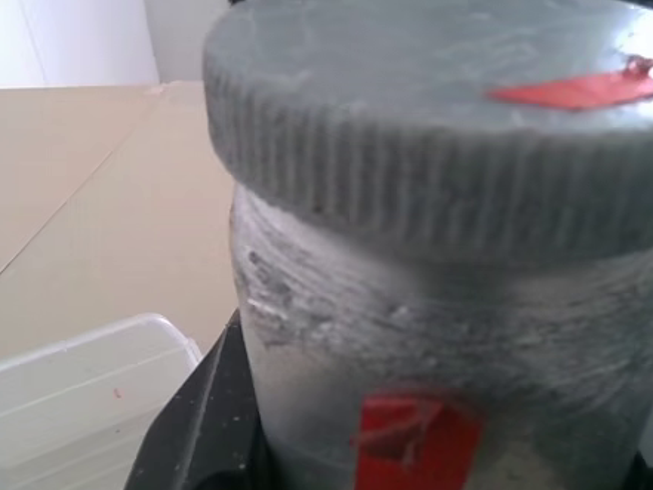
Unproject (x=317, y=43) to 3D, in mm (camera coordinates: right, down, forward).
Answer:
(-1, -21, 61)

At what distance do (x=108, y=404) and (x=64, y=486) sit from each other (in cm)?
3.9

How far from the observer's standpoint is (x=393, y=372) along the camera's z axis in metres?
0.057

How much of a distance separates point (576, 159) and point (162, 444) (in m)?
0.050

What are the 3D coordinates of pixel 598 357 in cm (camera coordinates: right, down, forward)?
(2.7, 1.1, 5.6)

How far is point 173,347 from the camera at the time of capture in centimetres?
26.6

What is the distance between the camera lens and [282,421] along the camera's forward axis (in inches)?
2.35

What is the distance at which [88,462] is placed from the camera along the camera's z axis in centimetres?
24.9

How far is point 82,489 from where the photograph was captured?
237 millimetres

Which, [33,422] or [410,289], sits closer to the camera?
[410,289]

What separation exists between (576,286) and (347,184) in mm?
24

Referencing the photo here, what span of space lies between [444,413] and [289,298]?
0.75 inches

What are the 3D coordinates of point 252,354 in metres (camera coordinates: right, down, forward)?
(-0.008, 0.012, 0.062)

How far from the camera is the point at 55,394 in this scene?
0.254 m

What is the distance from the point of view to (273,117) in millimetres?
53

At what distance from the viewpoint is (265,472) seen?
0.207ft

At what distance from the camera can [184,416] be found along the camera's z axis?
6.6 cm

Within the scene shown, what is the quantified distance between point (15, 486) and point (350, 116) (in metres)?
0.256

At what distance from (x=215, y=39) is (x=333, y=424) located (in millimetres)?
41

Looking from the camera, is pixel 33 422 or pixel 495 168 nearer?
pixel 495 168

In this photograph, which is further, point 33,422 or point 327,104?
point 33,422
